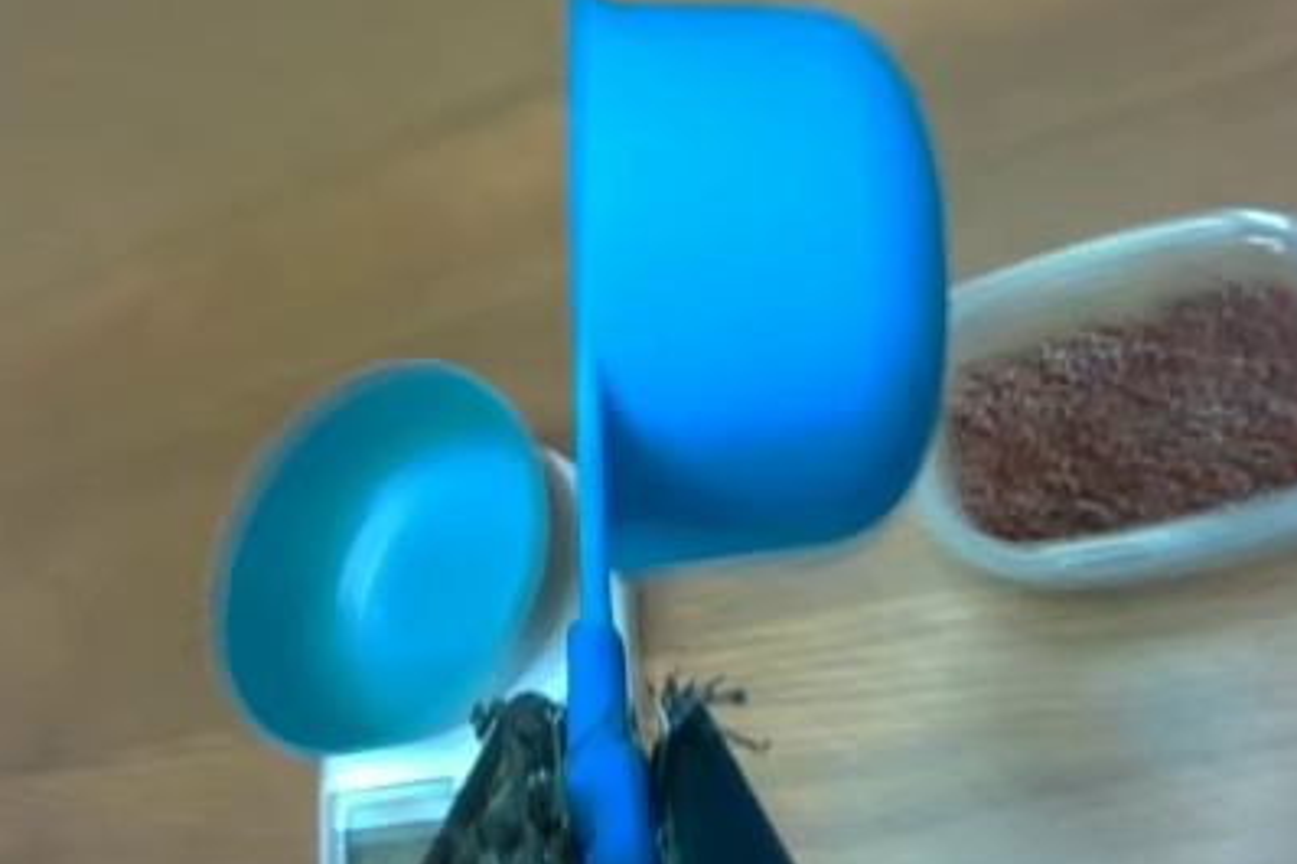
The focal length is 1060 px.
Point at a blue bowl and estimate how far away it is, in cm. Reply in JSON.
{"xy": [382, 533], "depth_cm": 51.4}
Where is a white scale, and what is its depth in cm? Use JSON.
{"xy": [392, 784], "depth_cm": 47.7}
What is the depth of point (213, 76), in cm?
65.3
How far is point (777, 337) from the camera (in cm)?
11.1
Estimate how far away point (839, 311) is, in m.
0.112
